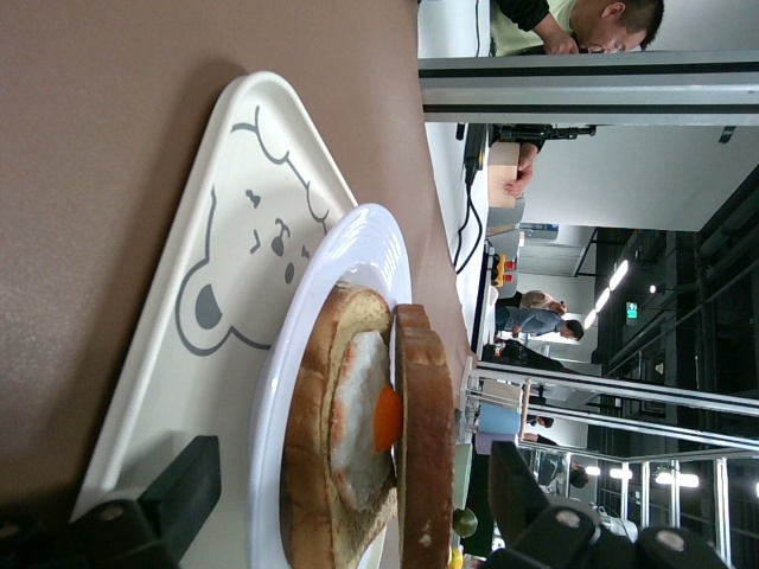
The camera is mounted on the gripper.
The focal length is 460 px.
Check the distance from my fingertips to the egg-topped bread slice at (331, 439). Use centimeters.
It's 3.8 cm.
